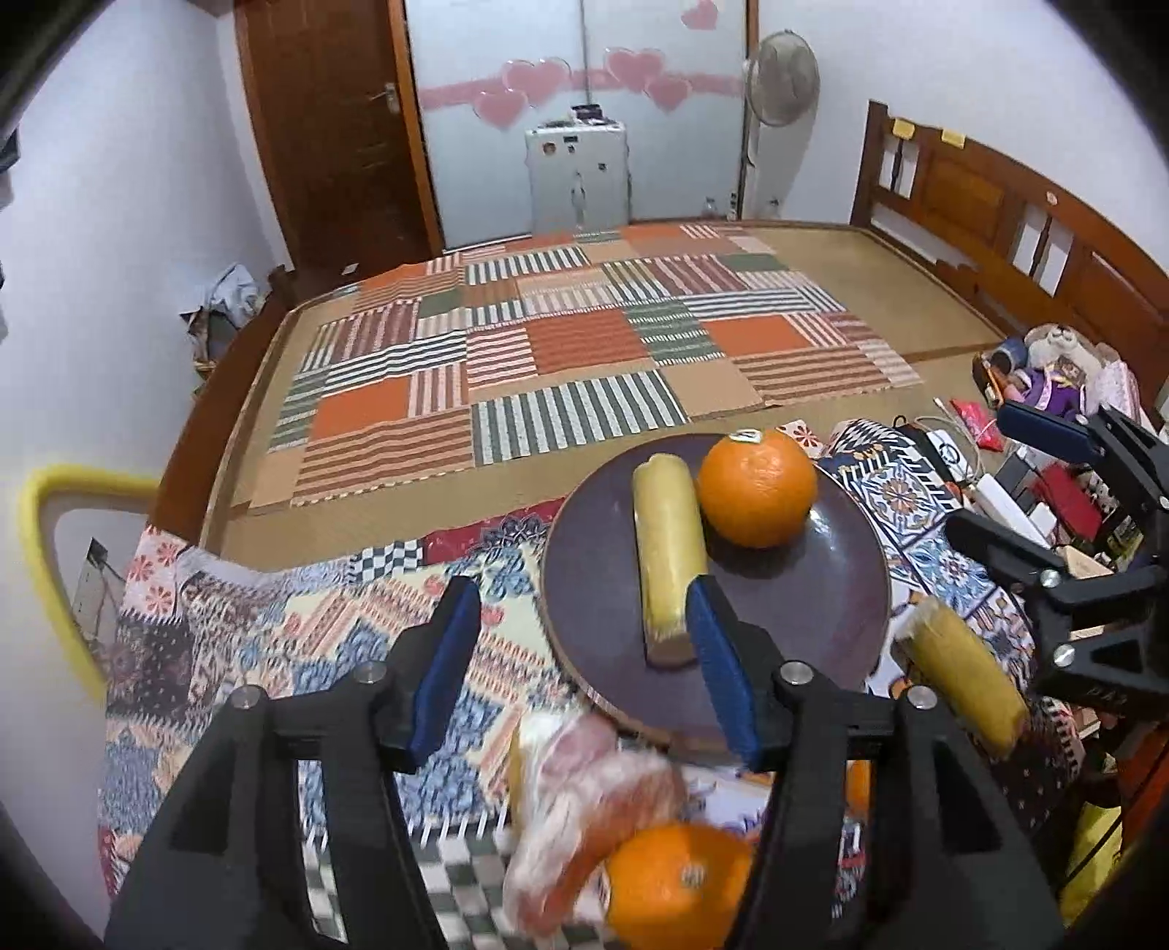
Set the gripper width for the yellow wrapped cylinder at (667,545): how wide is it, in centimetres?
3.7 cm
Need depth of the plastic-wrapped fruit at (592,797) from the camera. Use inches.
5.5 in
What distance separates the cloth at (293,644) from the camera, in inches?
9.1 in
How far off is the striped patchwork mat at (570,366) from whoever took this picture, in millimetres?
698 mm
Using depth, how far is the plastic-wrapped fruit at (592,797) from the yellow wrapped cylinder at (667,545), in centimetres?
12.5 cm
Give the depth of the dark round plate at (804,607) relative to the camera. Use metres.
0.221 m
